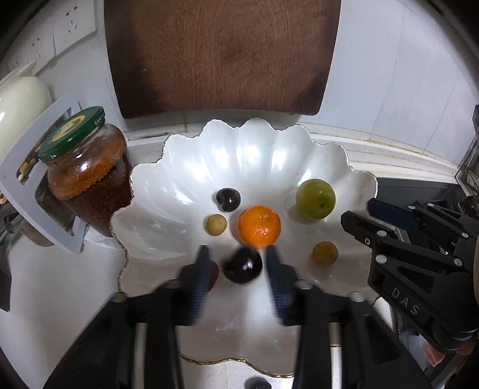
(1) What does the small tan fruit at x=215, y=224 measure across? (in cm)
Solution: 2.5 centimetres
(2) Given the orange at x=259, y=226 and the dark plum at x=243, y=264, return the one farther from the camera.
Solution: the orange
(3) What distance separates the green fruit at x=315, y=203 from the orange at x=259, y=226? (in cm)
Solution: 7.0 centimetres
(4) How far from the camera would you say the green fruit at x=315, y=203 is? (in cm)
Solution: 18.8 centimetres
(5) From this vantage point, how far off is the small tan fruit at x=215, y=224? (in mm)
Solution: 191 millimetres
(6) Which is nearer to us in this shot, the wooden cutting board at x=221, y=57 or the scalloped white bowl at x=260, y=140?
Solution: the wooden cutting board
